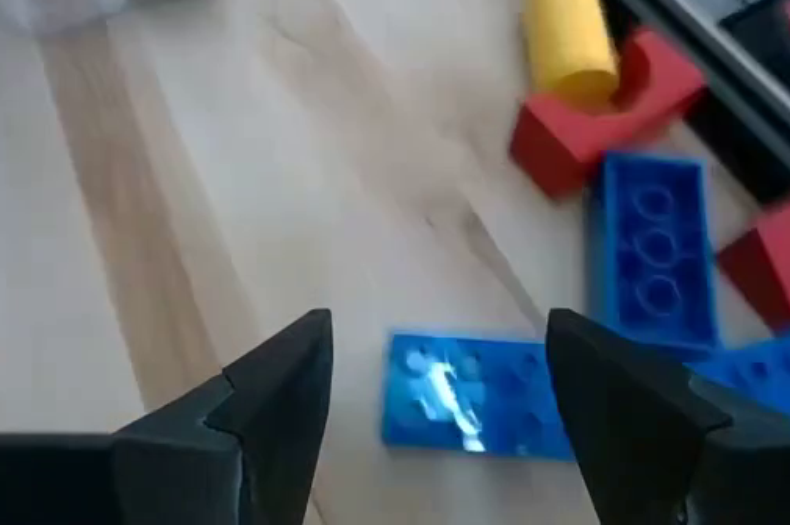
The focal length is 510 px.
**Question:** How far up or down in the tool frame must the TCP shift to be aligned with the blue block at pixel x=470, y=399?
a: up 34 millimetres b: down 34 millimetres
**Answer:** b: down 34 millimetres

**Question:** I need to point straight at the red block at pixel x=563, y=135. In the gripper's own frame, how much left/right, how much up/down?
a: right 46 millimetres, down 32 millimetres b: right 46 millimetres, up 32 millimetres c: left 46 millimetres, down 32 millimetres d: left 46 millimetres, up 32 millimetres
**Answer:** b: right 46 millimetres, up 32 millimetres

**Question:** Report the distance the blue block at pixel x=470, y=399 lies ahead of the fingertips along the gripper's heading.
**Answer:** 22 millimetres

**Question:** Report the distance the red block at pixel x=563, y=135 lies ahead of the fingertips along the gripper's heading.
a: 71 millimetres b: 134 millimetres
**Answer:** a: 71 millimetres

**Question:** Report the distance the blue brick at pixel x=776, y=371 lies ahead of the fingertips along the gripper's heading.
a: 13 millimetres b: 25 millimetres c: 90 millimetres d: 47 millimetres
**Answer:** b: 25 millimetres

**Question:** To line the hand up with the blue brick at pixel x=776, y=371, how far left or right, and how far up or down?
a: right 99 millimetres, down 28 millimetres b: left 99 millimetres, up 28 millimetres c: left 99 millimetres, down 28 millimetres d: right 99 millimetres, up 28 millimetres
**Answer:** a: right 99 millimetres, down 28 millimetres

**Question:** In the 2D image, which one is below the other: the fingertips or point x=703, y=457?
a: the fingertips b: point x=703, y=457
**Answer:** b: point x=703, y=457

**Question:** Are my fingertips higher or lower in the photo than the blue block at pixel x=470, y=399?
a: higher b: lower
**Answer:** a: higher

